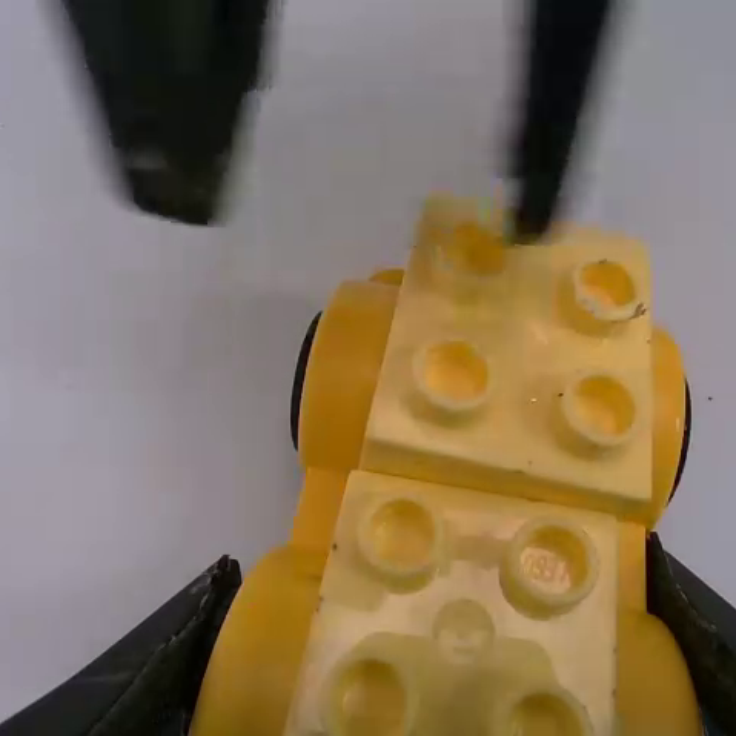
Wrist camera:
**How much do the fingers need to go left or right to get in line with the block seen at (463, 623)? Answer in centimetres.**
0.4 cm right

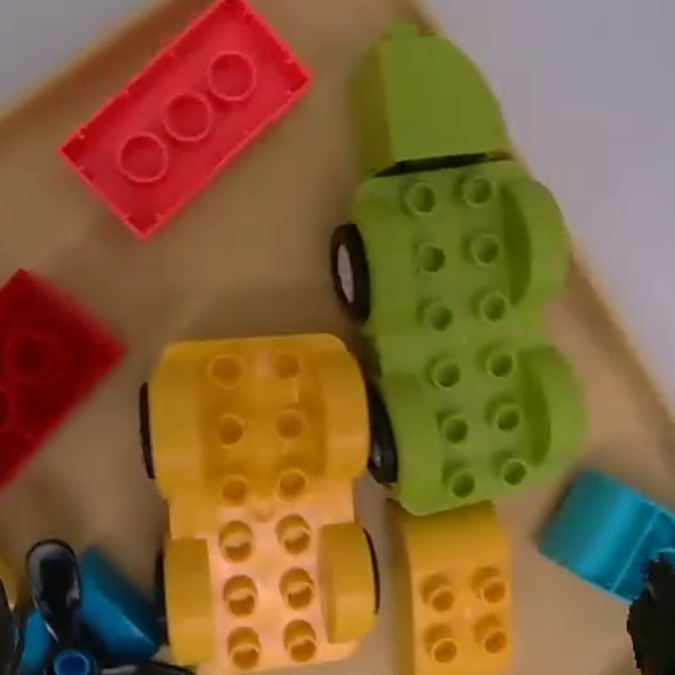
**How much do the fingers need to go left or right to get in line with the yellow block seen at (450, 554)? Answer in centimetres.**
4.1 cm right

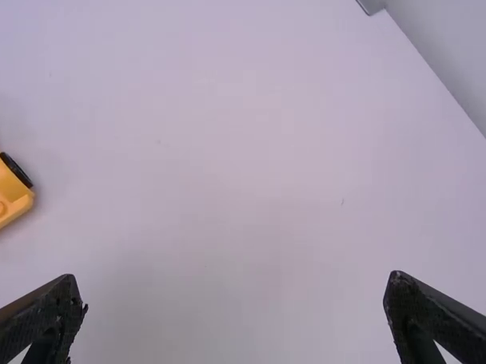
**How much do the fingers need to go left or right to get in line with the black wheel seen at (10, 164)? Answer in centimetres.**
13.2 cm left

